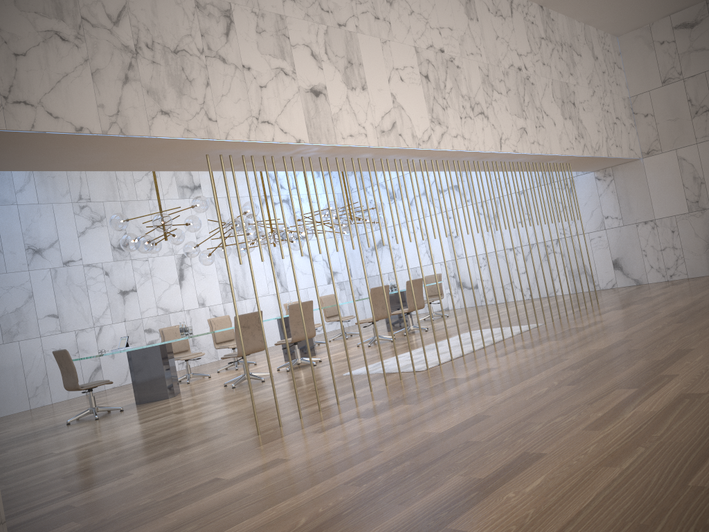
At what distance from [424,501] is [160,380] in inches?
261

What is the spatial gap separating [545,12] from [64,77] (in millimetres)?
8312

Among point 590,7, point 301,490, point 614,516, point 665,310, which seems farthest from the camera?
point 590,7

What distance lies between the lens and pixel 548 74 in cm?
978

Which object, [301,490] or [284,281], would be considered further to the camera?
[284,281]

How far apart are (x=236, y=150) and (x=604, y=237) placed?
977cm

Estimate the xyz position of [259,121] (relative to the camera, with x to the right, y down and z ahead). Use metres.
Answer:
(-0.84, -1.28, 5.43)

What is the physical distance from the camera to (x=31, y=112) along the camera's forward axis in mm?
4064

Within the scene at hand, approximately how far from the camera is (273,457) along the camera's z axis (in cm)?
439

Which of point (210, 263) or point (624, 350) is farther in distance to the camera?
point (210, 263)

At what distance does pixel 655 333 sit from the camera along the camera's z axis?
6486 mm

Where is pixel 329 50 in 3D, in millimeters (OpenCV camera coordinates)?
(-256, -2179, 6223)

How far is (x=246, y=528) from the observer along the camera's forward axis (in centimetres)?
310

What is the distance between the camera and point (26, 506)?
14.3ft

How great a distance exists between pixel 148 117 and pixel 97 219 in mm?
8590

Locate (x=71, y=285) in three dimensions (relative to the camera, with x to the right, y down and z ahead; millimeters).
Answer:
(-5476, 382, 11888)

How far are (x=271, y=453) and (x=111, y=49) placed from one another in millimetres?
3207

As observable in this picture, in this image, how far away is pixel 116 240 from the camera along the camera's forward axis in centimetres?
1267

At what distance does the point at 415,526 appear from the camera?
8.95 ft

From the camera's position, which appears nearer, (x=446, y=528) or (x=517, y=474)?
(x=446, y=528)

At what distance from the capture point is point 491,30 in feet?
28.5

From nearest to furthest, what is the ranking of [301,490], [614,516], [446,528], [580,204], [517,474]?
[614,516]
[446,528]
[517,474]
[301,490]
[580,204]

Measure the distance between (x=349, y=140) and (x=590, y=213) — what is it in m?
8.57
